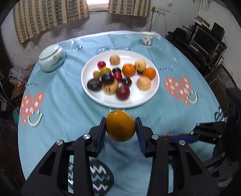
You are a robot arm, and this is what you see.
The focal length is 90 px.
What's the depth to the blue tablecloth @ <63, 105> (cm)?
About 23.8 centimetres.

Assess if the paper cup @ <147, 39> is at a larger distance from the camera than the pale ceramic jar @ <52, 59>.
yes

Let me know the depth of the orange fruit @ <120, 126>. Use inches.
About 4.0 inches from the camera.

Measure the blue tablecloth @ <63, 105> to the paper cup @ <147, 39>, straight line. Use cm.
Somewhere around 48.0 centimetres.

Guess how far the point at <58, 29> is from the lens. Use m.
0.637 metres.

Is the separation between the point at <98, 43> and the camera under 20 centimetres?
no

